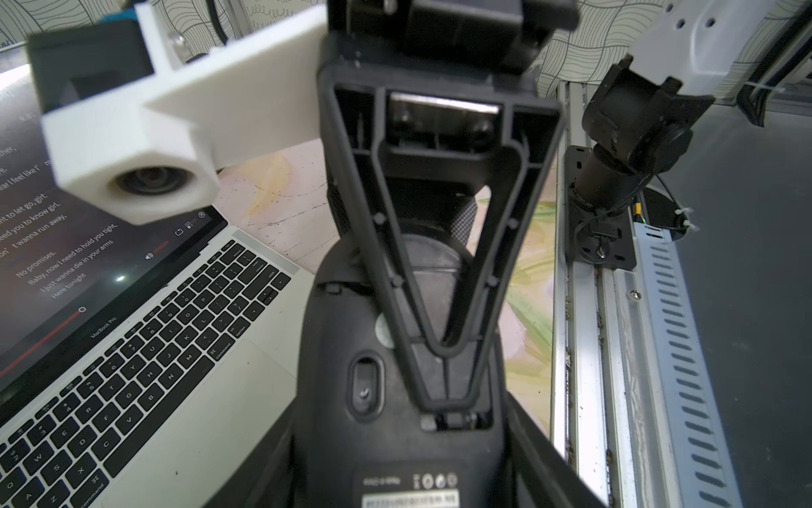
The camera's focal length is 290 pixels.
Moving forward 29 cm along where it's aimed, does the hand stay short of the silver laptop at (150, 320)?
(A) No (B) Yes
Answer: A
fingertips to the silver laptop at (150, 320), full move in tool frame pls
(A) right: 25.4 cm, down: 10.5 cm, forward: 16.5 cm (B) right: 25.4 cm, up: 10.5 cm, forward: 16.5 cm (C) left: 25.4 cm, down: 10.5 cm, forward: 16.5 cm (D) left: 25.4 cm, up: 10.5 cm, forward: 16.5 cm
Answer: C
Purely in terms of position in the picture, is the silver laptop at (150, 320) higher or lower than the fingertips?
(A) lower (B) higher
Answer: B
